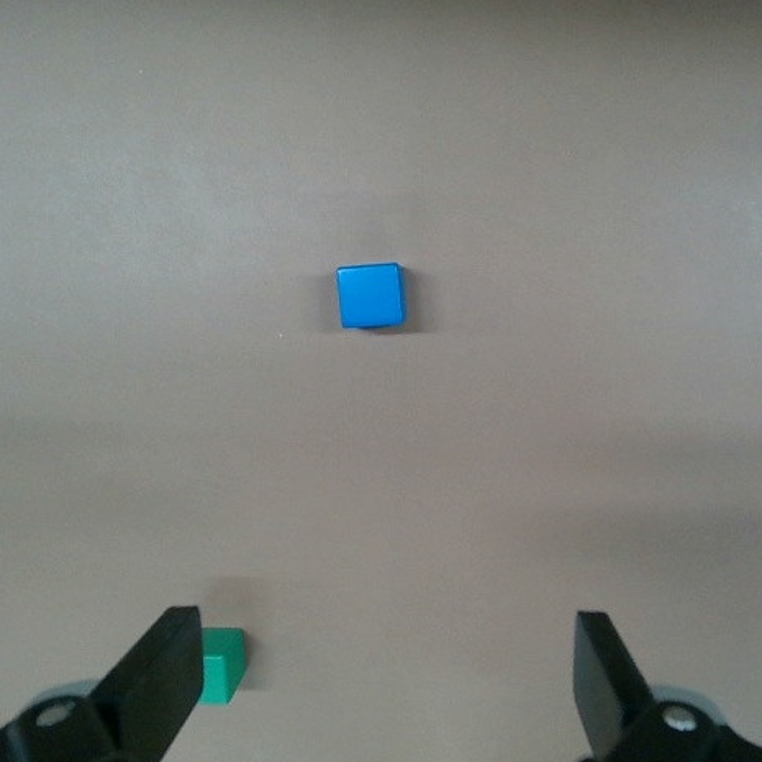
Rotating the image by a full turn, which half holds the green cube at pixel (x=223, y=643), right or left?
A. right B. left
B
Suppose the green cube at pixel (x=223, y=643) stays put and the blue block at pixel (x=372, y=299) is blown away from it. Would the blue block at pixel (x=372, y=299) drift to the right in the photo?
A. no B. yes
B
